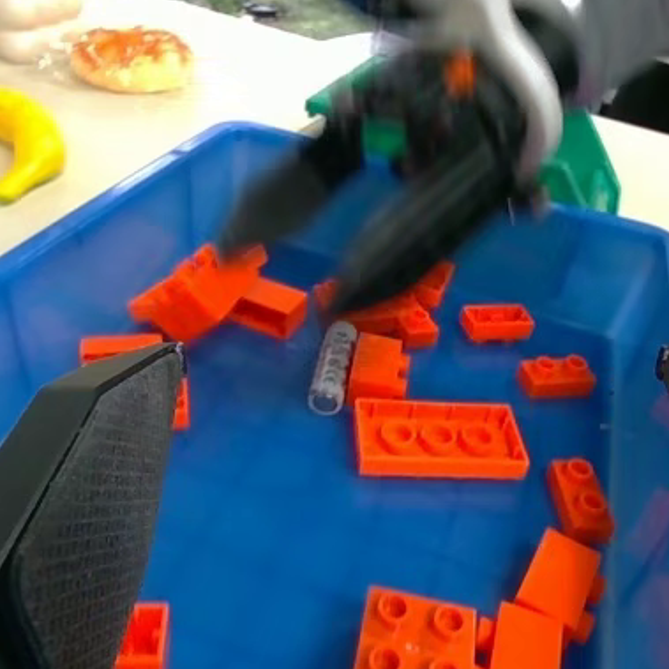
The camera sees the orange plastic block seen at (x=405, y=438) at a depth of 25.0 centimeters.
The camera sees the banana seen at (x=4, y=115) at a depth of 42.8 centimeters.
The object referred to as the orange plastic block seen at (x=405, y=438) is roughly 6.1 centimeters long.
